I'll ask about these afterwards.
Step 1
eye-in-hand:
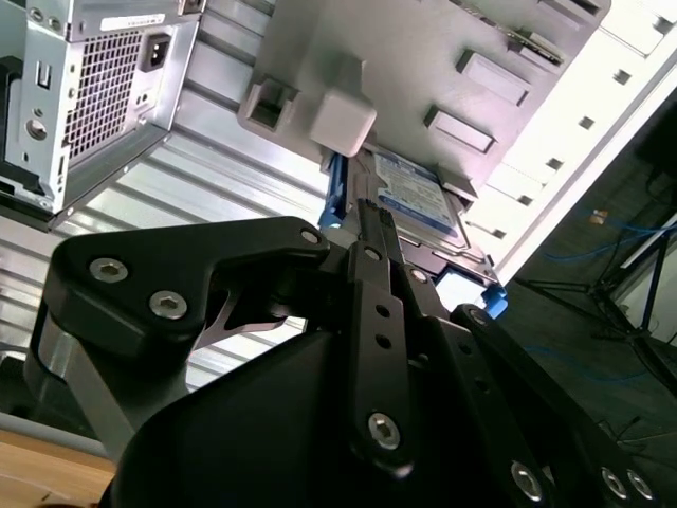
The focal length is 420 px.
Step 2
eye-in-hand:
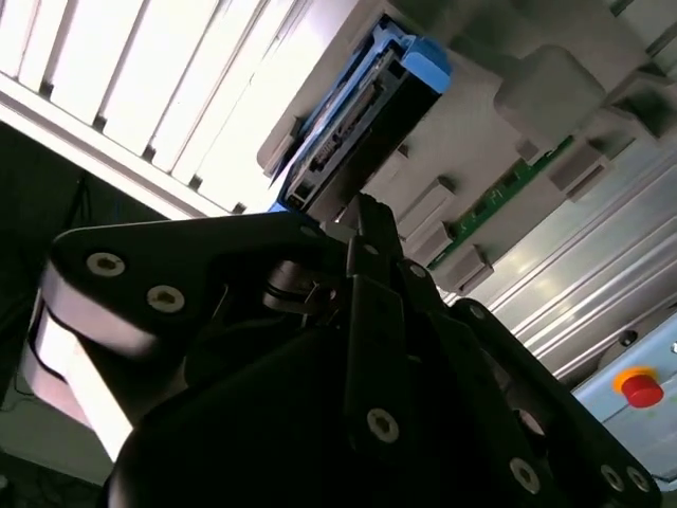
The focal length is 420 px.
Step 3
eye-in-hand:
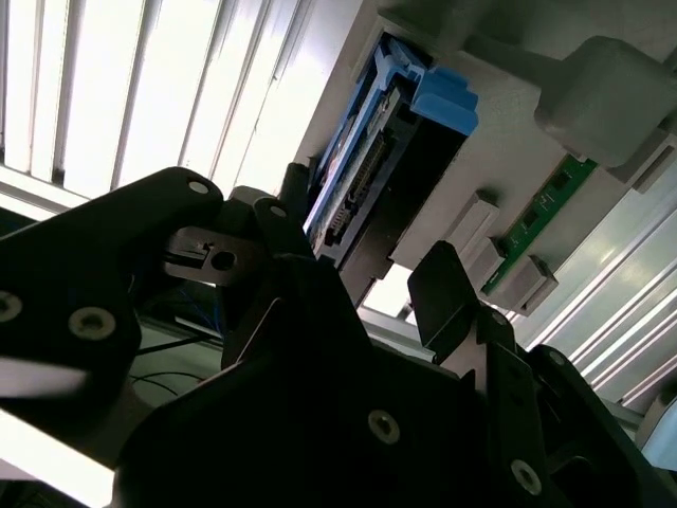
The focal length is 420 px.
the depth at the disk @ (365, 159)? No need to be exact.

0.12 m.

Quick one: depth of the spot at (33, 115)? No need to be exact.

0.27 m.

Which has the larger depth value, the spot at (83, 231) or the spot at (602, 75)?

The spot at (602, 75).

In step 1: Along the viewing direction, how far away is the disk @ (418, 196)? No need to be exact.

0.29 m.

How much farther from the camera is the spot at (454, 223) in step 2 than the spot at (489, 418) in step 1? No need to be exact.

0.26 m.

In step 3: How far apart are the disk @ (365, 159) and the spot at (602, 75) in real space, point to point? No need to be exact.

0.07 m.

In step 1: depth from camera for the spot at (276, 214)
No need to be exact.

0.40 m.

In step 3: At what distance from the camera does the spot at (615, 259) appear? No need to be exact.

0.31 m.

